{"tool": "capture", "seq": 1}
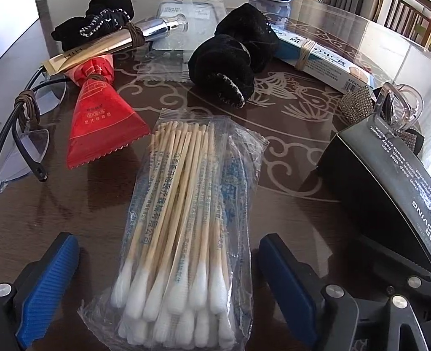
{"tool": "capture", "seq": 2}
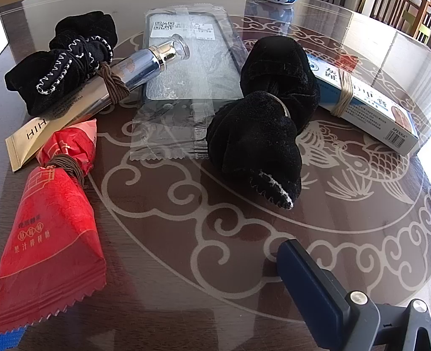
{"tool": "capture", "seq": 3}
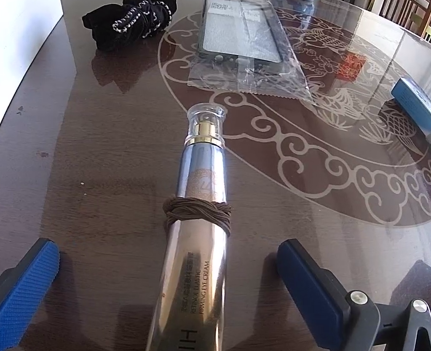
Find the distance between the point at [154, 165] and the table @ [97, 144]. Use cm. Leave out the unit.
3.8

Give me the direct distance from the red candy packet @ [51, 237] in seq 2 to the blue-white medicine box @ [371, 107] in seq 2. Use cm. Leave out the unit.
21.2

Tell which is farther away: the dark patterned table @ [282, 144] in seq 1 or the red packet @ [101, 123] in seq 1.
dark patterned table

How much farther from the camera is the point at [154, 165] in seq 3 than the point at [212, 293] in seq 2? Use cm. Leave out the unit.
2.9

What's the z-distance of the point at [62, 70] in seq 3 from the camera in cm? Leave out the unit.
17.4

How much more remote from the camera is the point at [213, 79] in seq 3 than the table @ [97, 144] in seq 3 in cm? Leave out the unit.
4.0

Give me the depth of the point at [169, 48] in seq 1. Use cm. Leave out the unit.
21.0

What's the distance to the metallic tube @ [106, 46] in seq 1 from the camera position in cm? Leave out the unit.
17.8

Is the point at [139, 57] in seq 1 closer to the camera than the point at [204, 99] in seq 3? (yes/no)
No.

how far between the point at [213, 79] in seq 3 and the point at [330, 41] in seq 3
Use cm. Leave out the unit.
20.5

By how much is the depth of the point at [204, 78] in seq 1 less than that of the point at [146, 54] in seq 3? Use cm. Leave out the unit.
3.4

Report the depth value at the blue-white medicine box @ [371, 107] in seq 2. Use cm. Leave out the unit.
16.9

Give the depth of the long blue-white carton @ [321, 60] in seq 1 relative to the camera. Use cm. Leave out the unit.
21.4

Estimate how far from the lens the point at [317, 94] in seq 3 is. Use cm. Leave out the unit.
19.8

